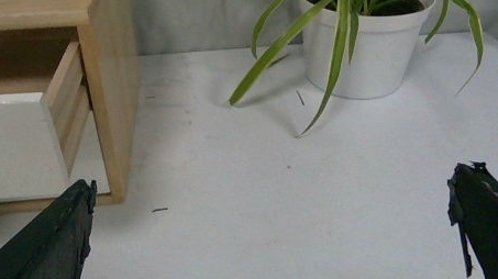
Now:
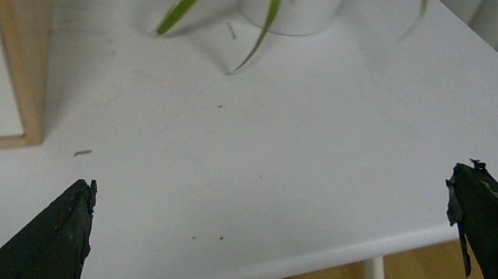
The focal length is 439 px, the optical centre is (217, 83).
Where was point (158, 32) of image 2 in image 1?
[231, 102]
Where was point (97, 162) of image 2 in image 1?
[172, 218]
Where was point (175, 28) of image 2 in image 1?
[246, 97]
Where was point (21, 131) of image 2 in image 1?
[108, 189]
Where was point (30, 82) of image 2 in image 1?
[115, 144]
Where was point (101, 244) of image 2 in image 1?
out of view
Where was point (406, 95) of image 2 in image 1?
[487, 151]
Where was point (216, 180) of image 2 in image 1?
[284, 236]
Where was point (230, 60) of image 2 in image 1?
[298, 125]
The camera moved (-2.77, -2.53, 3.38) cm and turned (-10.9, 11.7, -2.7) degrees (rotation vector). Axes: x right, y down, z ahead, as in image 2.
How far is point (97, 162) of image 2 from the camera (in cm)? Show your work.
Match in image 1: (172, 218)
Lens distortion: small
Corrected for the turn = (172, 218) rotated by (10.9, -11.7, 2.7) degrees = (77, 130)
Shift in y = 130 - 162 = -32 px
Pixels from centre = 130 - 83 = 47 px
Depth = (focal length * move down - pixels from centre * move ahead) / shift = (439 * (-2.53) - 47 * 3.38) / (-32) = (-1110.67 - 158.86) / (-32) = -1269.53 / (-32) = 39.7 cm
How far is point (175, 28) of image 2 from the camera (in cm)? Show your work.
Match in image 1: (246, 97)
Lens distortion: small
Corrected for the turn = (246, 97) rotated by (10.9, -11.7, 2.7) degrees = (157, 12)
Shift in x = 157 - 175 = -18 px
Pixels from centre = 157 - 217 = -60 px
Depth = (focal length * move right - pixels from centre * move ahead) / shift = (439 * (-2.77) - (-60) * 3.38) / (-18) = (-1216.03 - (-202.8)) / (-18) = -1013.23 / (-18) = 56.3 cm
